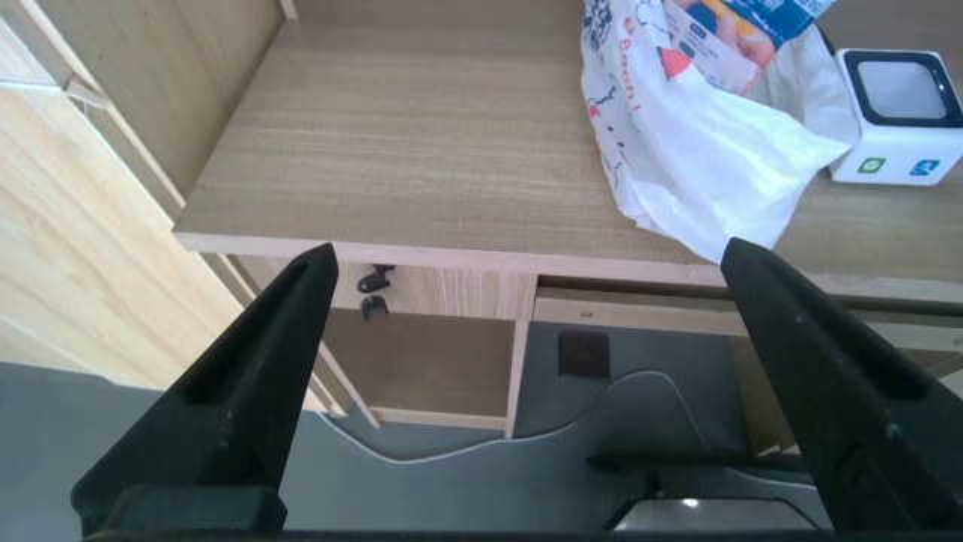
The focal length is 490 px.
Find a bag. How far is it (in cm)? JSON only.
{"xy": [713, 160], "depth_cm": 34.3}
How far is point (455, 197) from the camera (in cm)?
44.0
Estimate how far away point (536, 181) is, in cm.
45.0
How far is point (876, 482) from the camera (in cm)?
7.7
